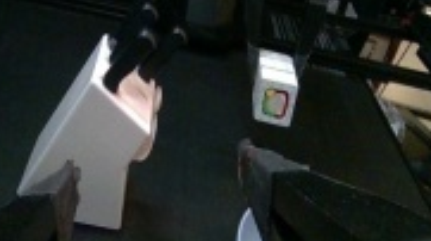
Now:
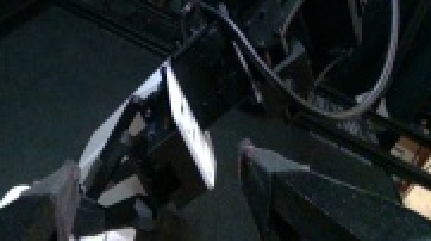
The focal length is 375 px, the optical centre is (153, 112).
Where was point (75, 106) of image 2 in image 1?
[16, 108]
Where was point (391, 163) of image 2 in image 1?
[365, 67]
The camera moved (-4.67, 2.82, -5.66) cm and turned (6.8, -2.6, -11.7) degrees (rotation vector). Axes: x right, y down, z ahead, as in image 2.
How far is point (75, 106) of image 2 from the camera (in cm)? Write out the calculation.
Same point in image 1: (16, 108)
Lens distortion: small
Without the rotation = (16, 108) rotated by (-6.8, 2.6, 11.7) degrees = (34, 126)
Disparity in x = 34 - 75 = -41 px
Pixels from centre = 34 - 153 = -119 px
Depth = (focal length * move right - pixels from centre * move ahead) / disparity = (375 * (-4.67) - (-119) * (-5.66)) / (-41) = (-1751.25 - 673.54) / (-41) = -2424.79 / (-41) = 59.1 cm
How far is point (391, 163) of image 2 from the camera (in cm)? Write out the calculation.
Same point in image 1: (365, 67)
Lens distortion: small, but non-square pixels can throw off triangulation
Depth by eye ~ 75.5 cm
